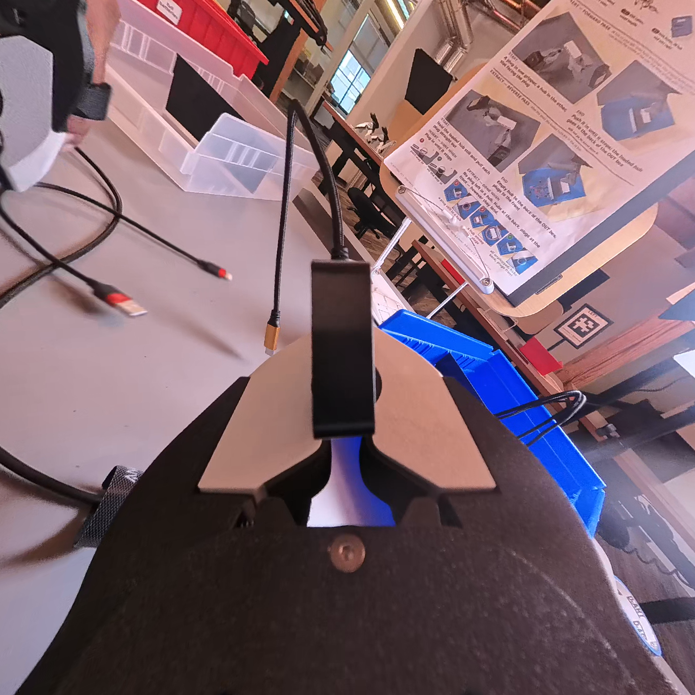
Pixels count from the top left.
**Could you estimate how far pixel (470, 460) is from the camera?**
Approximately 6.9 centimetres

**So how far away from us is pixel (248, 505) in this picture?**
Approximately 6.1 centimetres

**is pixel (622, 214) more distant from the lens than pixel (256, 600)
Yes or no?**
Yes

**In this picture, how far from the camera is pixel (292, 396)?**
Approximately 8.7 centimetres

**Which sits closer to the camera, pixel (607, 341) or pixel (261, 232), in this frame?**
Pixel (261, 232)

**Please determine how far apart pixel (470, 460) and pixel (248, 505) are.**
Approximately 5.1 centimetres

